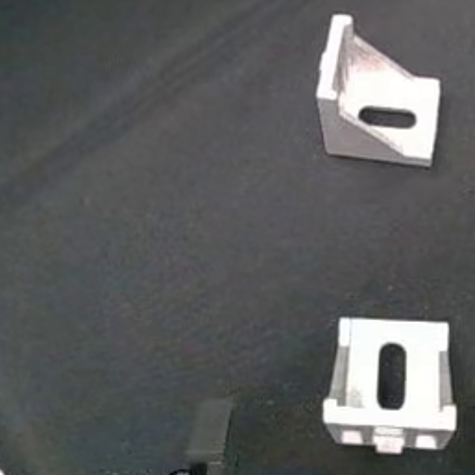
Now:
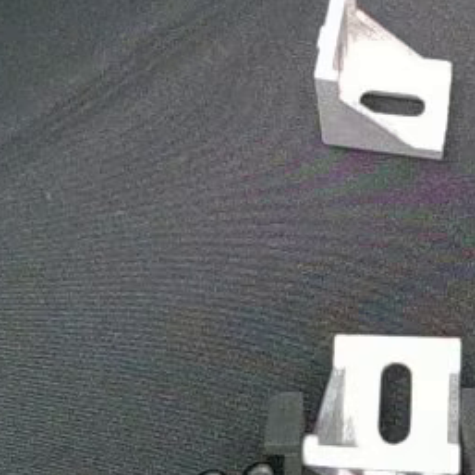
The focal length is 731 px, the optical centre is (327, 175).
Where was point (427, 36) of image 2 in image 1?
[418, 56]
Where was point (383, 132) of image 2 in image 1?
[379, 142]
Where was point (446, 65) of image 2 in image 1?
[435, 82]
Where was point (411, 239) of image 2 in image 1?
[403, 236]
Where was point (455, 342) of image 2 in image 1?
[443, 325]
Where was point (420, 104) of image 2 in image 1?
[411, 117]
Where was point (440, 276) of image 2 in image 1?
[429, 268]
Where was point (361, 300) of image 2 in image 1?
[360, 289]
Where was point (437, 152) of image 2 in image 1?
[426, 160]
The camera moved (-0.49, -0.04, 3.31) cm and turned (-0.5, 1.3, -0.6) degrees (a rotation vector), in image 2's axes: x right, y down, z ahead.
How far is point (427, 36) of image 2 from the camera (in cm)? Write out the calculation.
Same point in image 1: (418, 56)
Lens distortion: small
Corrected for the turn = (418, 56) rotated by (0.5, -1.3, 0.6) degrees = (403, 51)
Parallax in x = 403 - 427 = -24 px
Pixels from centre = 403 - 327 = 76 px
Depth = (focal length * move right - pixels from centre * move ahead) / parallax = (731 * (-0.49) - 76 * 3.31) / (-24) = (-358.19 - 251.56) / (-24) = -609.75 / (-24) = 25.4 cm
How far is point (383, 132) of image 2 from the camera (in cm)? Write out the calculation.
Same point in image 1: (379, 142)
Lens distortion: small
Corrected for the turn = (379, 142) rotated by (0.5, -1.3, 0.6) degrees = (363, 136)
Parallax in x = 363 - 383 = -20 px
Pixels from centre = 363 - 327 = 36 px
Depth = (focal length * move right - pixels from centre * move ahead) / parallax = (731 * (-0.49) - 36 * 3.31) / (-20) = (-358.19 - 119.16) / (-20) = -477.35 / (-20) = 23.9 cm
